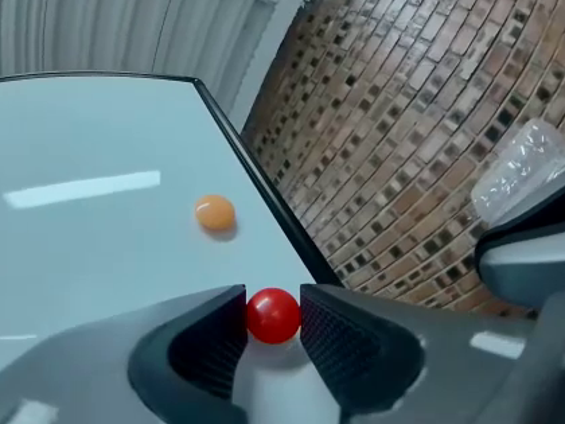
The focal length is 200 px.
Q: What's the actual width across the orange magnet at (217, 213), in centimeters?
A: 2.8 cm or so.
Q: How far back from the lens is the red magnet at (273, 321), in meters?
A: About 0.096 m.
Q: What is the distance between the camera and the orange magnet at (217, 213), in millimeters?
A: Looks like 142 mm.
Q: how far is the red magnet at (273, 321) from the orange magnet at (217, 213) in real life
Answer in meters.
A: Estimated: 0.080 m.
